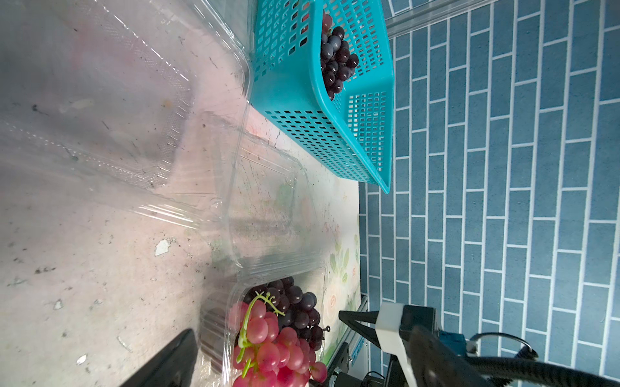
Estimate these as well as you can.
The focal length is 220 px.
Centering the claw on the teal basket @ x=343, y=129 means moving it 3.9 centimetres right and 5.5 centimetres up.
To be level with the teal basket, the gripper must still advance 15.7 centimetres.
